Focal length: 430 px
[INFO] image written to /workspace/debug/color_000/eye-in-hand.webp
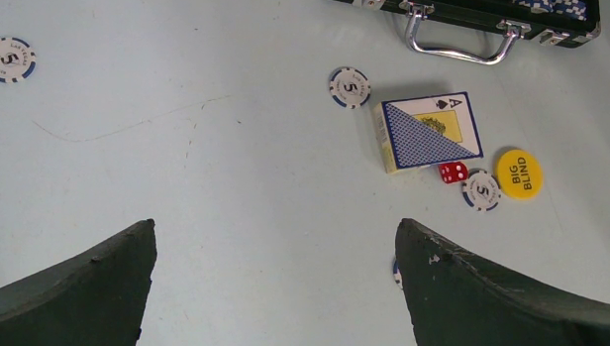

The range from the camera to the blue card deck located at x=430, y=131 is 15.7 in.
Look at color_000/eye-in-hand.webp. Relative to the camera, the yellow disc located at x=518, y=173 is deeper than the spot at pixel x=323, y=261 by 2.4 in.
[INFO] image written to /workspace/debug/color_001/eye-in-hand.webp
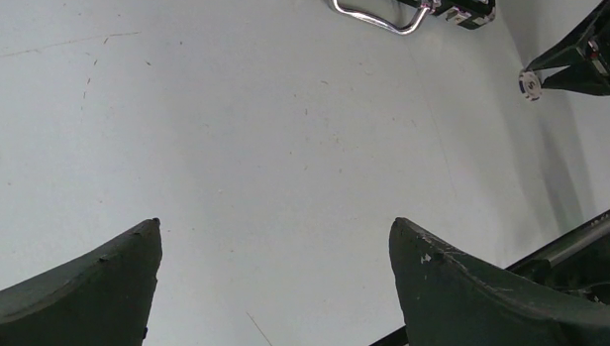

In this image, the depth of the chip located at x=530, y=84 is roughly 21.8 in.
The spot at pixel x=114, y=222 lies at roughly 11.8 in from the camera.
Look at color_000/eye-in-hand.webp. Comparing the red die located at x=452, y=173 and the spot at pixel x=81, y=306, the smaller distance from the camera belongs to the spot at pixel x=81, y=306.
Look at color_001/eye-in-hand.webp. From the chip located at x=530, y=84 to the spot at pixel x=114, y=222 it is 20.2 in.
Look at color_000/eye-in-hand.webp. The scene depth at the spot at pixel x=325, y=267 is 14.6 in.
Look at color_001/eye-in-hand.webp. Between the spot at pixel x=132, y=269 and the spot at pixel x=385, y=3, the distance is 16.5 in.
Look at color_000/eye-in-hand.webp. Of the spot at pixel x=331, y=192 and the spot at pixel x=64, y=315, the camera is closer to the spot at pixel x=64, y=315.
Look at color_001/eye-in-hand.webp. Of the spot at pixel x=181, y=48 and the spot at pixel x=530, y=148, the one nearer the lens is the spot at pixel x=181, y=48.
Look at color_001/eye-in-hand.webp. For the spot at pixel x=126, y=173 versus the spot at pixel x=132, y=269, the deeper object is the spot at pixel x=126, y=173.
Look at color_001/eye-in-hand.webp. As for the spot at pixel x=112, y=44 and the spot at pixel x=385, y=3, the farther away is the spot at pixel x=385, y=3.
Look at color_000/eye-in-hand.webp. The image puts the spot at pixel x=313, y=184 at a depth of 15.1 in.
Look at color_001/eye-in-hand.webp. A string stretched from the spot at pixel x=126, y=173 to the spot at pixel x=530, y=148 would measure 18.6 in.
